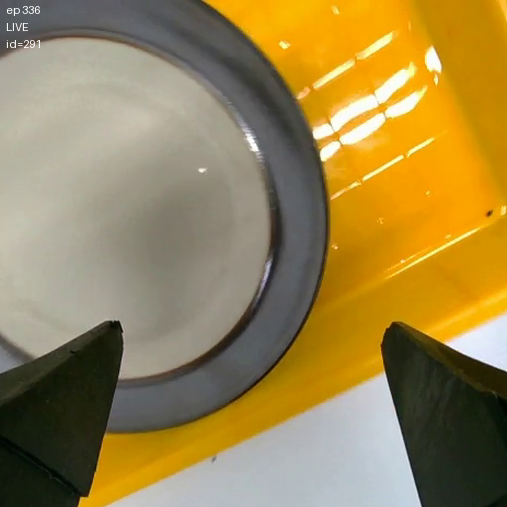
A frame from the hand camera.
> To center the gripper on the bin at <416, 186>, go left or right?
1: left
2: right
2
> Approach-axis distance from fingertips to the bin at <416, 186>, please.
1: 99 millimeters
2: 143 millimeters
1
